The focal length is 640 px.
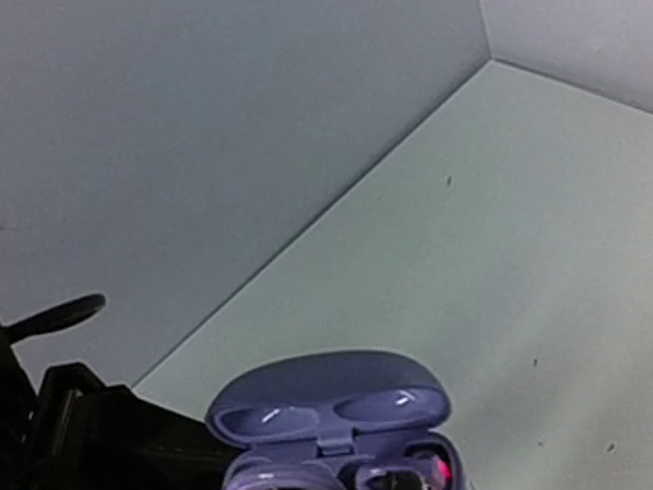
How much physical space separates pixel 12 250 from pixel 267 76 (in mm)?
281

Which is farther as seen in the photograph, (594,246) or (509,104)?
(509,104)

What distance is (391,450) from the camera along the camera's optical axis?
151 mm

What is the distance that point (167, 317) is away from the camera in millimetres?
621

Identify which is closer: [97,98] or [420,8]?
[97,98]

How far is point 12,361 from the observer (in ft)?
0.494

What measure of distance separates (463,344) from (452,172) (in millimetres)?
214

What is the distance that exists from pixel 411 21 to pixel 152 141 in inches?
12.69

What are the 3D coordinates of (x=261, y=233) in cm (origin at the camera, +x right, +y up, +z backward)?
(-6.7, 1.1, -65.9)

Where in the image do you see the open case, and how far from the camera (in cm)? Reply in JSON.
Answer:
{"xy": [332, 424], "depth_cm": 15.4}

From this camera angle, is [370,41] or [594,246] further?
[370,41]

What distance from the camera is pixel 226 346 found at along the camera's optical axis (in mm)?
625

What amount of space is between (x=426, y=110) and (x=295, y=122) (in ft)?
0.647

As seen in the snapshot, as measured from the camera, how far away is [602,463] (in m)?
0.428

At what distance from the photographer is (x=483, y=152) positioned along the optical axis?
2.224ft

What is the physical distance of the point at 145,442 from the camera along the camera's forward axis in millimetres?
183

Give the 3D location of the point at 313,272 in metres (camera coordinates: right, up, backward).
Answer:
(-0.013, -0.028, -0.649)

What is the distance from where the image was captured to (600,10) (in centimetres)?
60.4
